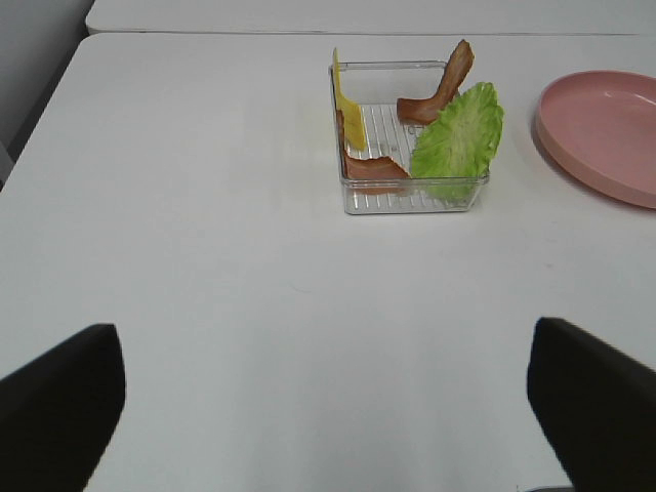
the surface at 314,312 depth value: 41 cm
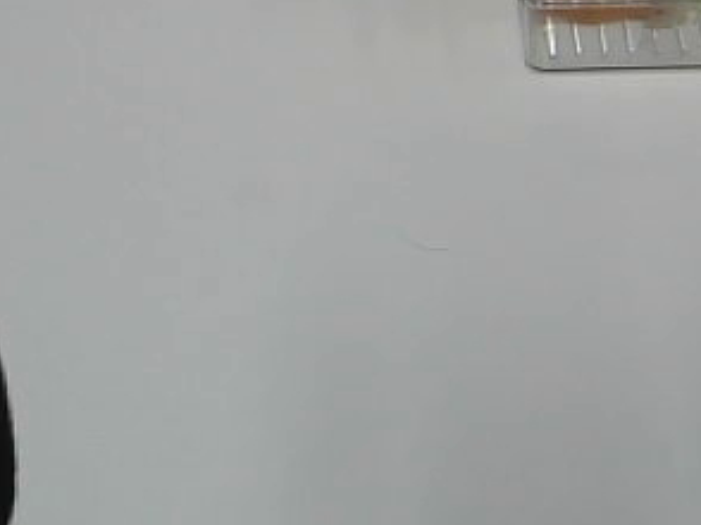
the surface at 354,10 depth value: 49 cm
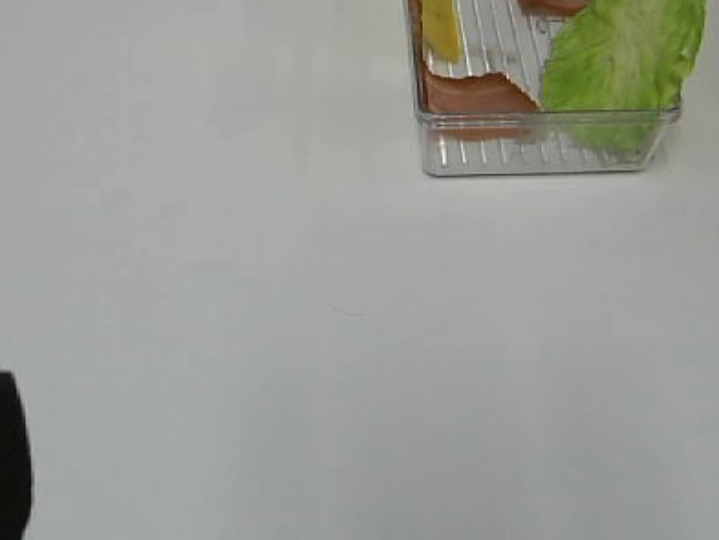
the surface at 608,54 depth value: 49 cm
